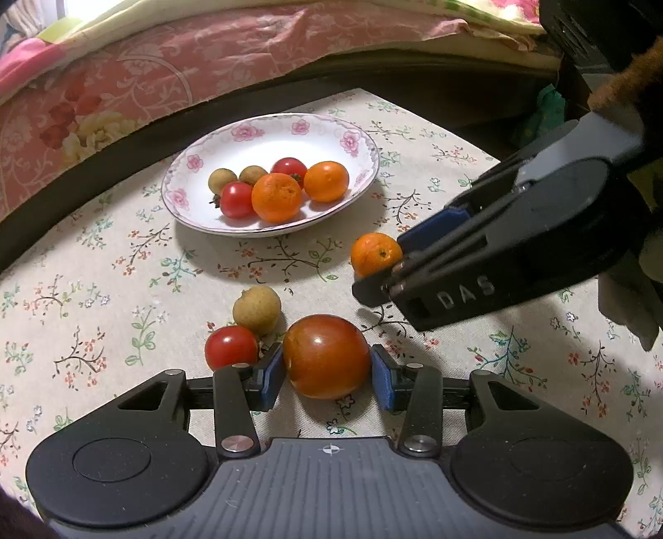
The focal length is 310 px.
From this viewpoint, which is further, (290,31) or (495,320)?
(290,31)

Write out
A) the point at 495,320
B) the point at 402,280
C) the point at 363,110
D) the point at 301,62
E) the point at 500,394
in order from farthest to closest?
the point at 363,110
the point at 301,62
the point at 495,320
the point at 402,280
the point at 500,394

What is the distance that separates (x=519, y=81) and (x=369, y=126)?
71.9 cm

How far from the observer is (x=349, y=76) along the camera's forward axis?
1.200 feet

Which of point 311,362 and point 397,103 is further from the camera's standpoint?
point 397,103

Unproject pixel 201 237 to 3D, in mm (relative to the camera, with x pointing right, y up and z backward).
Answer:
(-100, 33, -222)

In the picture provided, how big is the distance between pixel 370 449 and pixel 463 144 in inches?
13.38

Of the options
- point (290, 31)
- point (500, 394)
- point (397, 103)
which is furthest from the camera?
point (397, 103)

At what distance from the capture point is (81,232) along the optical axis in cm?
23.3

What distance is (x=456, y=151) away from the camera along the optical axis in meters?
0.296

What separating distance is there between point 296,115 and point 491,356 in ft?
0.901

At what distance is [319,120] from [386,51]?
0.242 metres

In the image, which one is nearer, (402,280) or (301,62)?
(402,280)

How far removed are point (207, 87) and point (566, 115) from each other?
44.89 inches

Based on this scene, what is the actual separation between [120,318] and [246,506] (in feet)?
0.612

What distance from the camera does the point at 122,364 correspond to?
156mm

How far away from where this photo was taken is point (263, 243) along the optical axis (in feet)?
0.711

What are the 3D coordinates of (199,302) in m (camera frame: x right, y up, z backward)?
(-0.084, -0.015, -0.186)

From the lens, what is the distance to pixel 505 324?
0.570ft

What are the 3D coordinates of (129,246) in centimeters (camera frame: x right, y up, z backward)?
(-16.9, 2.8, -21.8)

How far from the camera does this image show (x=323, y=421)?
0.143 meters

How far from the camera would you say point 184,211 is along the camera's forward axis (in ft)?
0.674

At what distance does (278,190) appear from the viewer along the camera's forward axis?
0.197m
